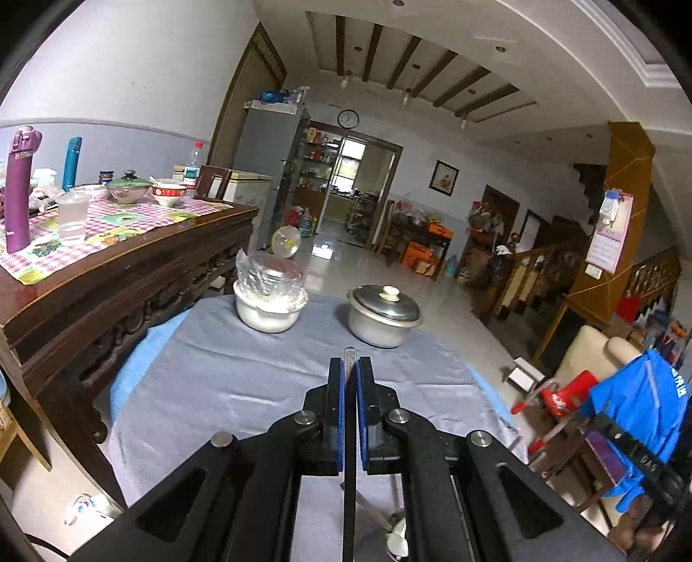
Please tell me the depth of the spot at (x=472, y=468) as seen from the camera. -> Roughly 6 centimetres.
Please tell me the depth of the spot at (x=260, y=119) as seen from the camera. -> Roughly 240 centimetres.
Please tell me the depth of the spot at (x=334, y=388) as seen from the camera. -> Roughly 10 centimetres.
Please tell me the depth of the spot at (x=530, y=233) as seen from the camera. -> Roughly 483 centimetres.
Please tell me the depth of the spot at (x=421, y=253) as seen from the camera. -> Roughly 437 centimetres.
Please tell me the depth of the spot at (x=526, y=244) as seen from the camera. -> Roughly 493 centimetres.
